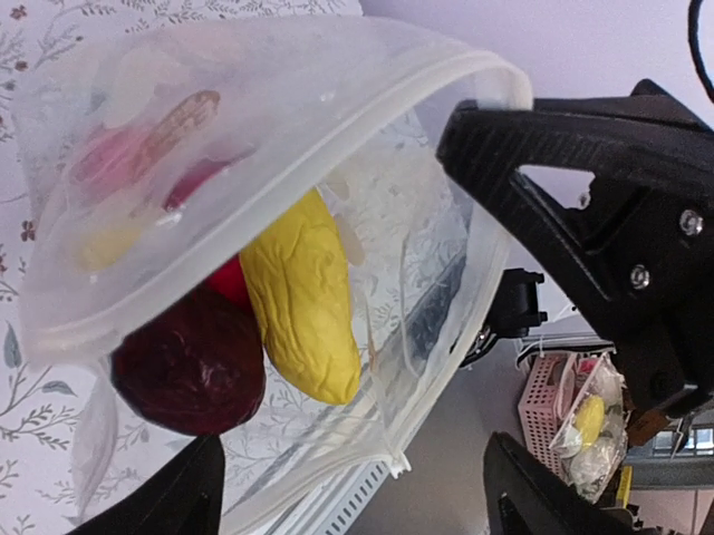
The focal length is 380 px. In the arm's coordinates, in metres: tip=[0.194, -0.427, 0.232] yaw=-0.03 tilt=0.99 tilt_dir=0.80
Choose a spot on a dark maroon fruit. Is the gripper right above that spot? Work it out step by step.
Dark maroon fruit: at (190, 372)
Going straight down, the gripper lands at: (236, 417)
Error right in the image ≈ -0.020 m
Error up in the image ≈ 0.018 m
Image right, in the arm's axes = (cos(yaw), sin(yaw)) = (cos(-0.03), sin(-0.03)) = (1.000, -0.030)
Image up, in the arm's axes = (-sin(yaw), cos(yaw)) = (0.030, 1.000)
Move = error right · image right + error up · image up = -0.020 · (1.000, -0.030) + 0.018 · (0.030, 1.000) = (-0.019, 0.019) m
New position = tip + move = (0.194, -0.427) + (-0.019, 0.019) = (0.175, -0.408) m
Length of the move = √((-0.019)² + 0.019²) = 0.027 m
Lined up (within 0.02 m)? 0.027 ≥ 0.02, so no
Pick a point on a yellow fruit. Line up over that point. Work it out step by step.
Yellow fruit: at (293, 262)
Going straight down, the gripper lands at: (236, 417)
Error right in the image ≈ 0.011 m
Error up in the image ≈ 0.061 m
Image right, in the arm's axes = (cos(yaw), sin(yaw)) = (cos(-0.03), sin(-0.03)) = (1.000, -0.030)
Image up, in the arm's axes = (-sin(yaw), cos(yaw)) = (0.030, 1.000)
Move = error right · image right + error up · image up = 0.011 · (1.000, -0.030) + 0.061 · (0.030, 1.000) = (0.013, 0.061) m
New position = tip + move = (0.194, -0.427) + (0.013, 0.061) = (0.207, -0.366) m
Length of the move = √(0.013² + 0.061²) = 0.062 m
Lined up before moving (within 0.02 m)? 0.062 ≥ 0.02, so no
